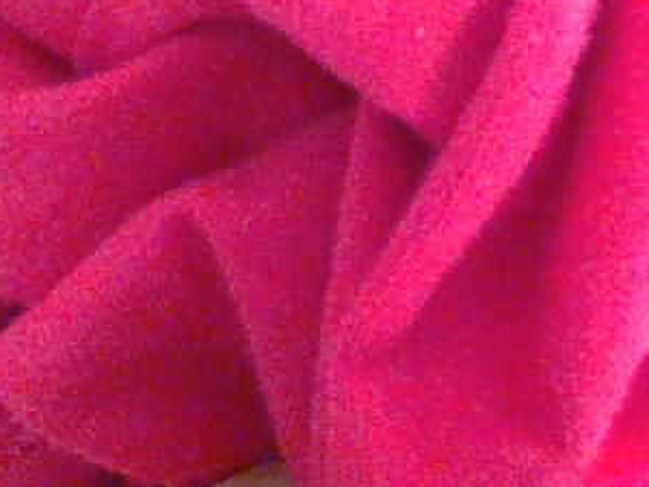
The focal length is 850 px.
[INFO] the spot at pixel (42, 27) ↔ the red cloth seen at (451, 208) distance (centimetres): 5.3
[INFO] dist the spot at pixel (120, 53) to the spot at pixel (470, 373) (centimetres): 5.0
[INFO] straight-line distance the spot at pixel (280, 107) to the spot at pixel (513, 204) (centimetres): 2.9
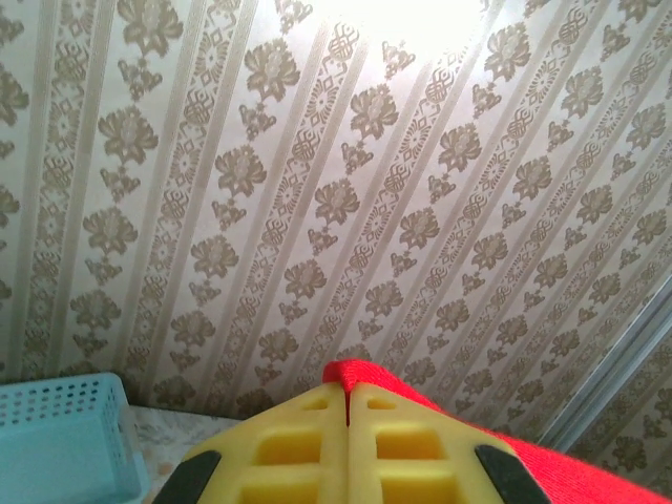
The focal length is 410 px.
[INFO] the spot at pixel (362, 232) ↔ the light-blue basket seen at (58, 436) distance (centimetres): 52.5
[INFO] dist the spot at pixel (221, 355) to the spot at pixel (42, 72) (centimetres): 45.6
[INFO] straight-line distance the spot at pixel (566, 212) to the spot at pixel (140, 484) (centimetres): 73.3
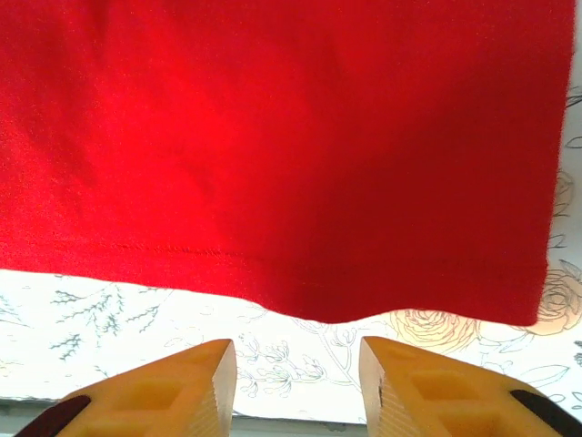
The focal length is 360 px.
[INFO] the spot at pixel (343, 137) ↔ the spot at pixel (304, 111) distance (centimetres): 1.7
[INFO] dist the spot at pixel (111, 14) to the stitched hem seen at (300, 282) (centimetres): 11.8
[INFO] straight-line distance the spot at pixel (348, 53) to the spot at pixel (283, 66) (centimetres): 2.3
